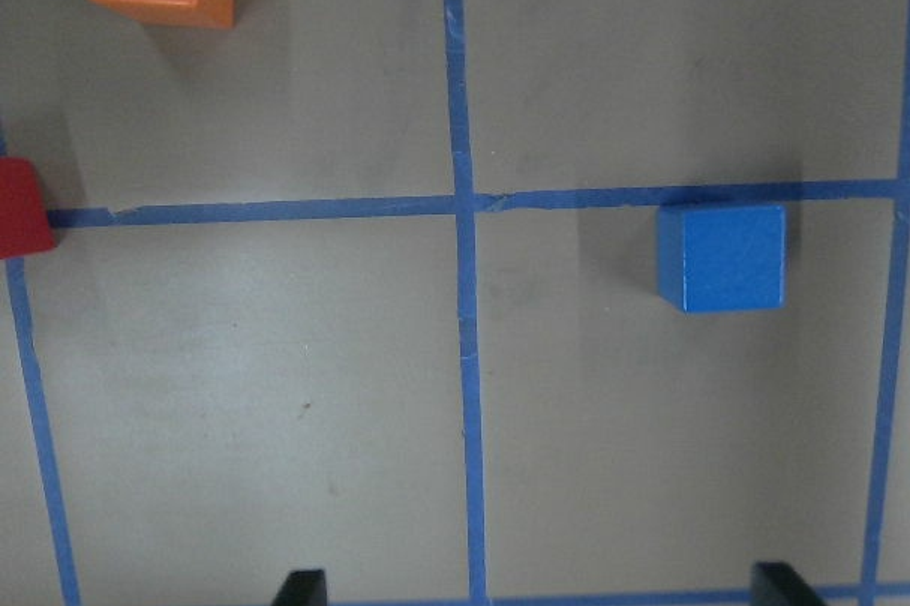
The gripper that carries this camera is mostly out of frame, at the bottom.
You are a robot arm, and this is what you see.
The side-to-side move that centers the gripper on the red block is 24.4 cm left.
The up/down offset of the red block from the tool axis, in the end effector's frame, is 8.9 cm up.
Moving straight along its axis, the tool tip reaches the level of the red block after 20.1 cm.
